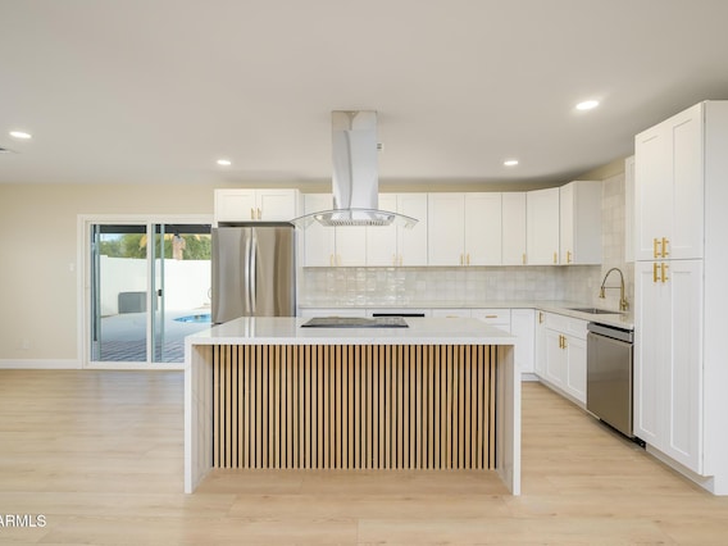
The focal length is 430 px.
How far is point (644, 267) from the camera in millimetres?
2914

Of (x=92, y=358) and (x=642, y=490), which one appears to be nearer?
(x=642, y=490)

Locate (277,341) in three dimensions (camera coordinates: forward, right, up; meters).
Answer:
(2.41, -0.48, -0.38)

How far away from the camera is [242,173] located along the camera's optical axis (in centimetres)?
495

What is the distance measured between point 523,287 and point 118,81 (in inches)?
187

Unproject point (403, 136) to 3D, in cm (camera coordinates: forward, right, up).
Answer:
(358, 33, 114)

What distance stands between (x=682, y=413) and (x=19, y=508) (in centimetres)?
378

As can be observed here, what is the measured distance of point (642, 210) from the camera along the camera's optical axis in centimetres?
294

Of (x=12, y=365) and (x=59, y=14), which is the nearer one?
(x=59, y=14)

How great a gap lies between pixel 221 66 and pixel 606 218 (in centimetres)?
408

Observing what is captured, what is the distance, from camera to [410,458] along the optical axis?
279cm

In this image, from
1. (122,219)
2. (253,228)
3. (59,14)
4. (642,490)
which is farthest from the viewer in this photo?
(122,219)

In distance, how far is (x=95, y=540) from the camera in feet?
6.69

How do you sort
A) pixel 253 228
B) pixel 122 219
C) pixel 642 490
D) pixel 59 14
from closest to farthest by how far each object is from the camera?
pixel 59 14 → pixel 642 490 → pixel 253 228 → pixel 122 219

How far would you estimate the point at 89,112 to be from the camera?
120 inches

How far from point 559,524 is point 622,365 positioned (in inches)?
58.1

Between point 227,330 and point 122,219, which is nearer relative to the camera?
point 227,330

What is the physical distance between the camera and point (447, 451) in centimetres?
277

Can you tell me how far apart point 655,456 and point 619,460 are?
26 cm

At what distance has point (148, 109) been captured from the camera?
3.00 metres

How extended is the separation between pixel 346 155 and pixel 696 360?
252 centimetres

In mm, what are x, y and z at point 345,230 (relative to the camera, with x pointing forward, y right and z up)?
(5207, -225, 520)

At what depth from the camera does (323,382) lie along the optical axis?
2.80 m
